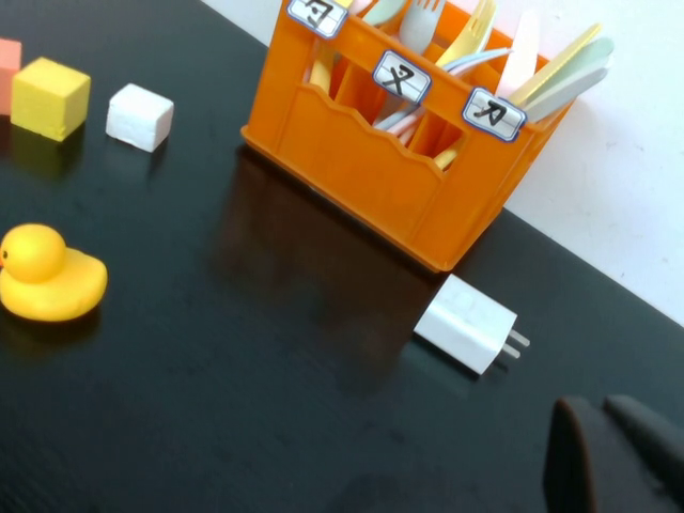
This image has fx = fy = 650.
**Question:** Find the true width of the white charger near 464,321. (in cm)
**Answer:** Approx. 4.7 centimetres

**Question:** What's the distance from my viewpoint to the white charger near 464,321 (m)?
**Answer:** Approx. 0.403 metres

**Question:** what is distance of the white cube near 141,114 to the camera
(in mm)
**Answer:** Approx. 449 millimetres

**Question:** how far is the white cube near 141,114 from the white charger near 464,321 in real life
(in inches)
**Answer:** Approx. 10.2 inches

